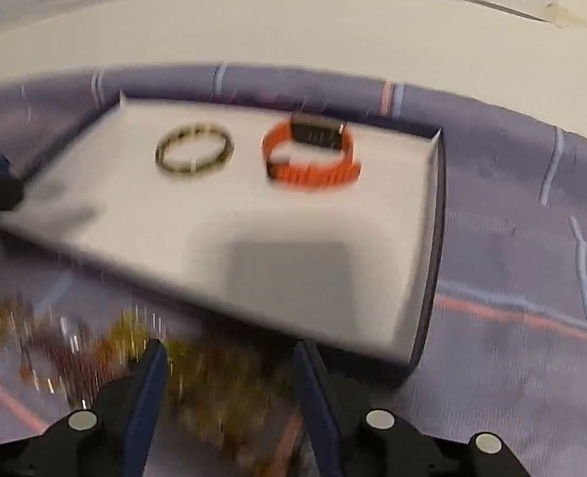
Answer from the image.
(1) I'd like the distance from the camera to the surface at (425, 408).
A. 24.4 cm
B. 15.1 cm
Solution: B
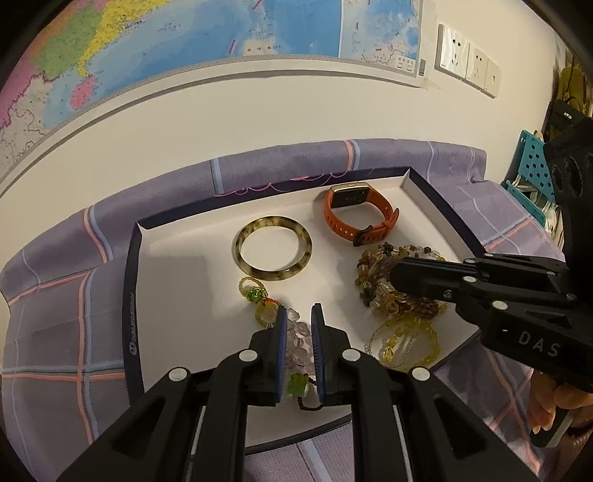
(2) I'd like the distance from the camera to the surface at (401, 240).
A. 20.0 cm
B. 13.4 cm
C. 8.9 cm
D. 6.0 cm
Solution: A
